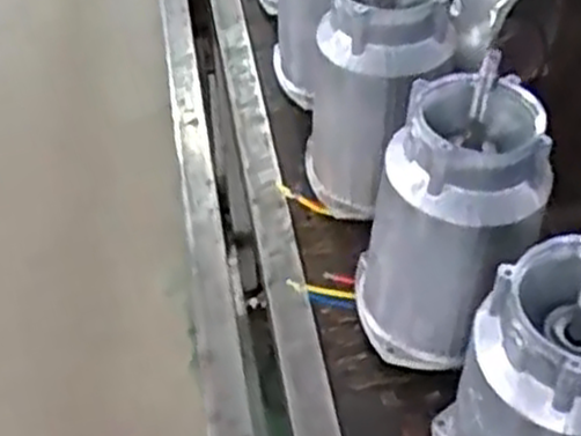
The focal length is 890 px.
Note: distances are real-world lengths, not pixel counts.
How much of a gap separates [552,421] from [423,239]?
168 millimetres

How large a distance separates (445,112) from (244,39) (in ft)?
1.545

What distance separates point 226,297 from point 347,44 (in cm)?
24.4

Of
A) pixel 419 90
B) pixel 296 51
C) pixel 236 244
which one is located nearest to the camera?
pixel 419 90

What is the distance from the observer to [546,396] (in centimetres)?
51.4

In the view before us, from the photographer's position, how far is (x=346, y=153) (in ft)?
2.634

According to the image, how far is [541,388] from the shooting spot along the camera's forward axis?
516mm

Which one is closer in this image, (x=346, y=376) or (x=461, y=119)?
(x=461, y=119)

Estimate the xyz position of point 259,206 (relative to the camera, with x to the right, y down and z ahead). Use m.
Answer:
(-0.030, -0.011, 0.866)

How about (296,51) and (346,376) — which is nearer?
(346,376)

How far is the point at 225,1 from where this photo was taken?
108.4cm

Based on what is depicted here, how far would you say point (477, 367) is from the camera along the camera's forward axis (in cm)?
56.0

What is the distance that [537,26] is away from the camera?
0.994m

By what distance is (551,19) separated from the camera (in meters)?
0.991

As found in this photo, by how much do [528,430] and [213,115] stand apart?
1.076 meters

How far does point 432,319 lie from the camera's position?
69.3cm

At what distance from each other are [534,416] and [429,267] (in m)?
0.162

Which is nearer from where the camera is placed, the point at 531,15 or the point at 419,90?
the point at 419,90

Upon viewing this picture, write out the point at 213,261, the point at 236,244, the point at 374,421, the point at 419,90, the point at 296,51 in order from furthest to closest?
the point at 236,244, the point at 296,51, the point at 213,261, the point at 374,421, the point at 419,90

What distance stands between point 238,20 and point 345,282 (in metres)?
0.425

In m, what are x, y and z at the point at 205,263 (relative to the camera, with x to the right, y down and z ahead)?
(-0.077, 0.041, 0.809)

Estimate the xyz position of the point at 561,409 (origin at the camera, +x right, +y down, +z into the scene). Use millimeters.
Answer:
(154, 109, 514)

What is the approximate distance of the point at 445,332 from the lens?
695 millimetres
